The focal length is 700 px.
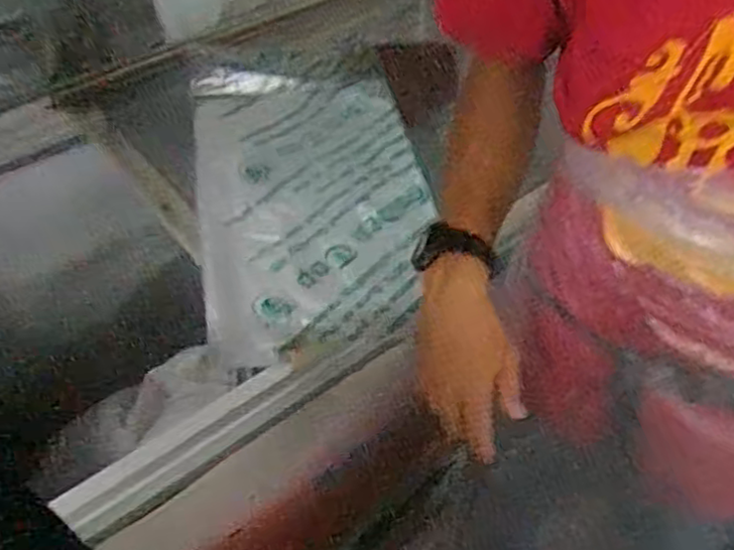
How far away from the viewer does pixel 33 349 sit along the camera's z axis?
125.6 cm

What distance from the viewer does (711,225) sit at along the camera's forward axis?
1.639ft

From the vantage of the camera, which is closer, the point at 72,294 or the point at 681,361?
the point at 681,361

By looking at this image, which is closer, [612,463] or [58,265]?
[612,463]

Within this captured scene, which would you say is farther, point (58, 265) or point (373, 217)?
point (58, 265)

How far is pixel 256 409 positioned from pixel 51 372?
0.742 metres

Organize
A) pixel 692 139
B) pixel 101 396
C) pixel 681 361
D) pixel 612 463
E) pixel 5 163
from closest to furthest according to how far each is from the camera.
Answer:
pixel 692 139, pixel 681 361, pixel 612 463, pixel 5 163, pixel 101 396

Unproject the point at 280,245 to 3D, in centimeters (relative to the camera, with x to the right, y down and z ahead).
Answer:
(-10.2, -3.5, 83.2)

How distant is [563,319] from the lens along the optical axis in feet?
2.110

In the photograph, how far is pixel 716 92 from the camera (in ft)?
1.486

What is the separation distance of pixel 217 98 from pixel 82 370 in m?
0.578

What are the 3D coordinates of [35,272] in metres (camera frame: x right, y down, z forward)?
(-0.558, -0.004, 1.182)

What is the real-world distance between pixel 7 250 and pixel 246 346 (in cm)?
60.8

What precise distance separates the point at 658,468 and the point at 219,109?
757mm

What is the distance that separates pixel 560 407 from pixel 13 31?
117.0cm

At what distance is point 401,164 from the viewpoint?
923mm

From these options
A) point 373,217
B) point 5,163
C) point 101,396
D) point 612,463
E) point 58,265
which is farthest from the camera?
point 101,396

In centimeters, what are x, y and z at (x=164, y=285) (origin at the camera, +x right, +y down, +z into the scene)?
(-35.1, 1.8, 121.7)

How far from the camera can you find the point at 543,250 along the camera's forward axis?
0.618 meters

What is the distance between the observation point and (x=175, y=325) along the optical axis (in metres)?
1.272

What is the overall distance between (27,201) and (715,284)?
3.242 ft

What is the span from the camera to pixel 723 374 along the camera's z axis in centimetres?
55.5

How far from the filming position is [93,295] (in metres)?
1.223
